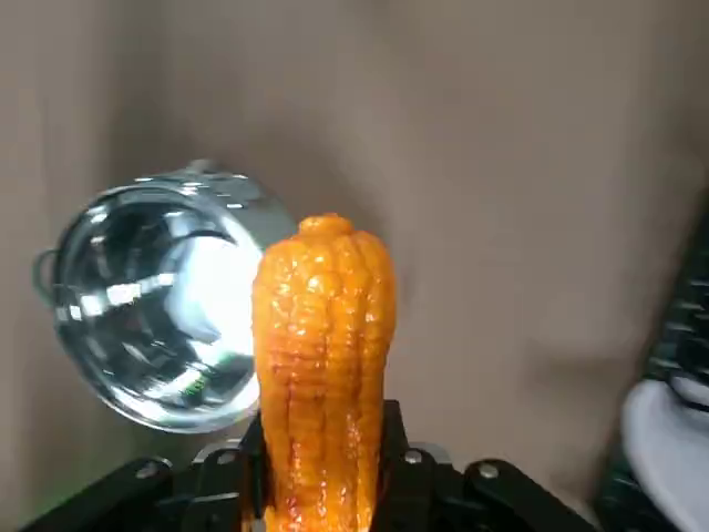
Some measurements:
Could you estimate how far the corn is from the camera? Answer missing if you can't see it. approximately 11.8 cm
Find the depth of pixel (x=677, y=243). approximately 42.1 cm
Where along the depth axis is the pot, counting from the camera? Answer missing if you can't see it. approximately 42.5 cm
